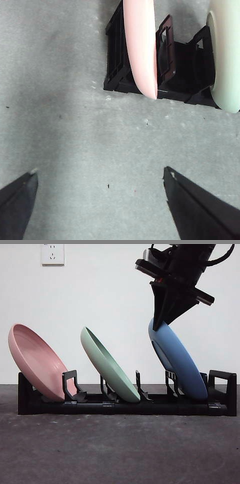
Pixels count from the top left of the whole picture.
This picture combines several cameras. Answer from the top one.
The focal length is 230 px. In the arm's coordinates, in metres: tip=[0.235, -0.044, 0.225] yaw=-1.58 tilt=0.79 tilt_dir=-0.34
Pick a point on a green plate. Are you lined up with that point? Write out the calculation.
Green plate: pixel (227, 50)
Where the gripper would land if lowered vertically: (55, 196)
Gap right in the picture ≈ 0.180 m
Gap up in the picture ≈ 0.167 m
Picture right, in the arm's axes = (cos(yaw), sin(yaw)) = (cos(-1.58), sin(-1.58)) = (-0.009, -1.000)
Picture up, in the arm's axes = (-sin(yaw), cos(yaw)) = (1.000, -0.009)
Move = gap right × picture right + gap up × picture up = 0.180 × (-0.009, -1.000) + 0.167 × (1.000, -0.009) = (0.165, -0.182) m
Goal = tip + move = (0.235, -0.044) + (0.165, -0.182) = (0.400, -0.226) m
Distance to move = √(0.165² + (-0.182)²) = 0.246 m
Lined up (within 0.02 m)? 0.246 ≥ 0.02, so no
